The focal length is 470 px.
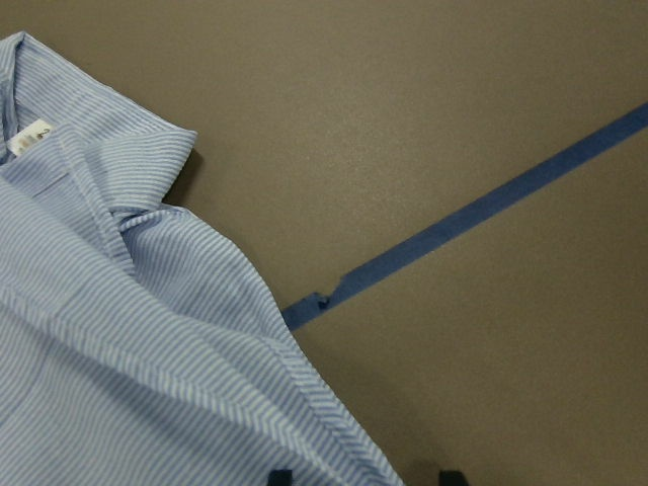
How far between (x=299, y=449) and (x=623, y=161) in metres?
0.173

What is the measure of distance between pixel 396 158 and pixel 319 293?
0.073 m

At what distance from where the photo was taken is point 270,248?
0.672ft

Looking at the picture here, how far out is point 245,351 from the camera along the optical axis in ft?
0.568

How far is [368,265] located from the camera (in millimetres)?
194

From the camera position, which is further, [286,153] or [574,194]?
[286,153]

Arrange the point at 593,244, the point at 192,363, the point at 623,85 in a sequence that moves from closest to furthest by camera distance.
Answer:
the point at 192,363
the point at 593,244
the point at 623,85

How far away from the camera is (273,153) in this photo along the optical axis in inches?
8.98

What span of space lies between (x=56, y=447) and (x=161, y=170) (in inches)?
4.75

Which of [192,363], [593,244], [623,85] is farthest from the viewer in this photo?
[623,85]

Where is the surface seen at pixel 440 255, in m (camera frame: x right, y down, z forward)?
(0.047, 0.006, 0.190)

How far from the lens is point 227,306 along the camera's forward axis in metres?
0.188

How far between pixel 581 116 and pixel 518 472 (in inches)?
5.99

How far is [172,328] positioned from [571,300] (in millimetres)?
147

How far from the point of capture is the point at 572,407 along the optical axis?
6.23 inches

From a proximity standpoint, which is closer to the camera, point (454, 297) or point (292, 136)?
point (454, 297)

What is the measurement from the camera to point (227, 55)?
0.870 feet

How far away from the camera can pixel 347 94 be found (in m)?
0.237

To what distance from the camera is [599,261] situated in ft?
0.587

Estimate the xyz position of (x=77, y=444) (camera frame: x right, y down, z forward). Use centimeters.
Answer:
(-9.0, 7.4, 17.0)

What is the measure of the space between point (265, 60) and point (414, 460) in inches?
8.28

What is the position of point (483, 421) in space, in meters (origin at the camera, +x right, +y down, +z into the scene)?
(0.054, 0.062, 0.160)
